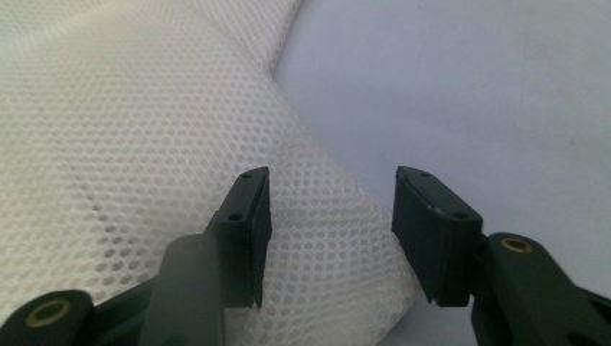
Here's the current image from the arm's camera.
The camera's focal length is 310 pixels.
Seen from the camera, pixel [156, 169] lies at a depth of 4.4in.
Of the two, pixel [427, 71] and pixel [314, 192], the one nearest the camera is pixel [314, 192].
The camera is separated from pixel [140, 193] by 4.1in.
